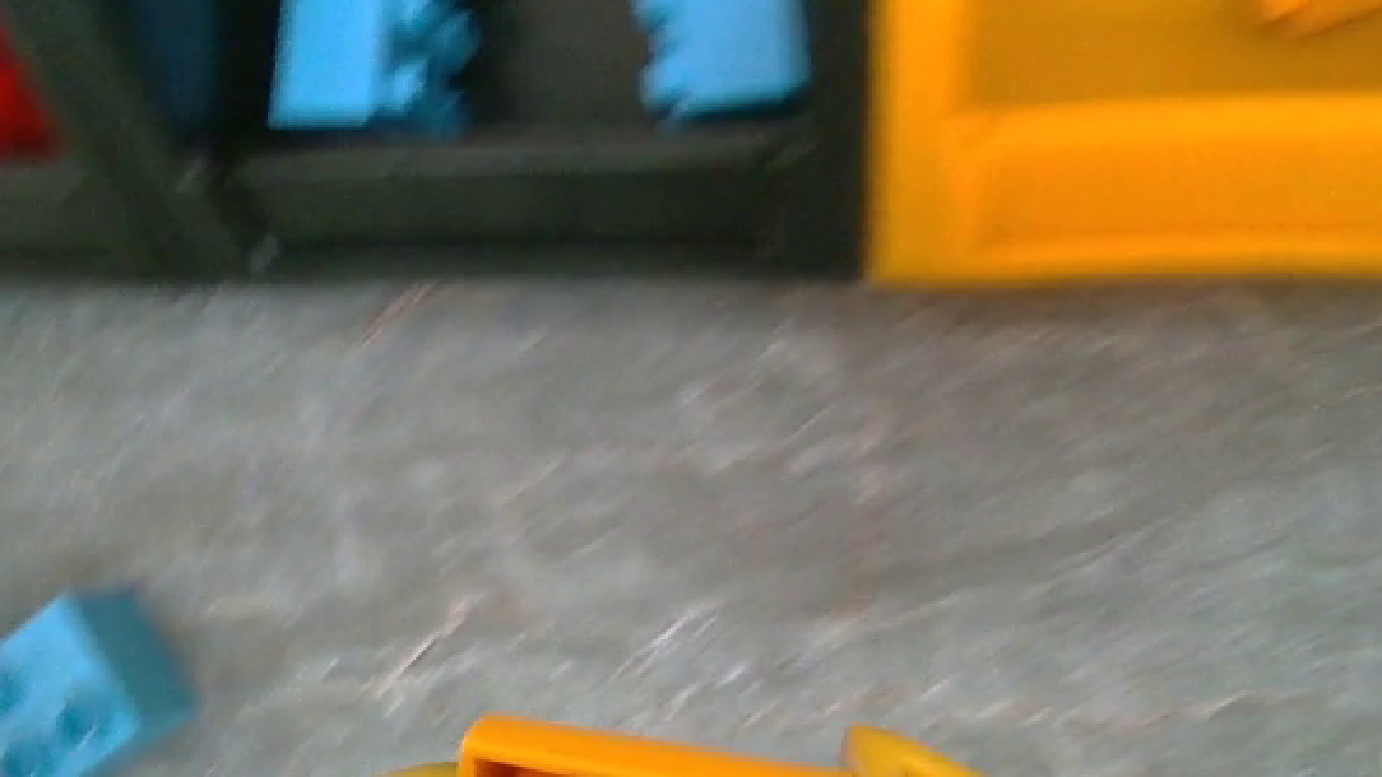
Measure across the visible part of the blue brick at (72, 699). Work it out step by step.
Real span ≈ 3.4 cm
Edges: (25, 626), (116, 767)
Apparent span = sqrt((116 - 25)^2 + (767 - 626)^2) = 168 px
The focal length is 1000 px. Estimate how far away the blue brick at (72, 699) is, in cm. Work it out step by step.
Depth = focal length * real span / apparent span = 1000 * 3.4 / 168 = 20.2 cm
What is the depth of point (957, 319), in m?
0.188
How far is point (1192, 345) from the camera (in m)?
0.180
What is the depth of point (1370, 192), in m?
0.142
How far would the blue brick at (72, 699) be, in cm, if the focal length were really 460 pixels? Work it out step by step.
Depth = focal length * real span / apparent span = 460 * 3.4 / 168 = 9.3 cm
